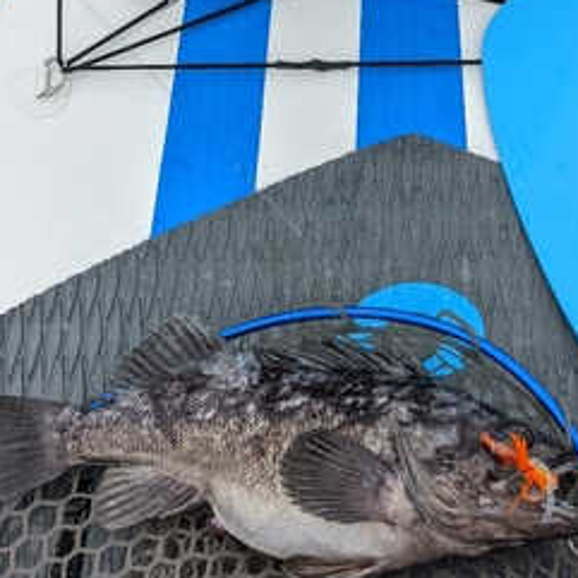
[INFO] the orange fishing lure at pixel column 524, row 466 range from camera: 567 mm
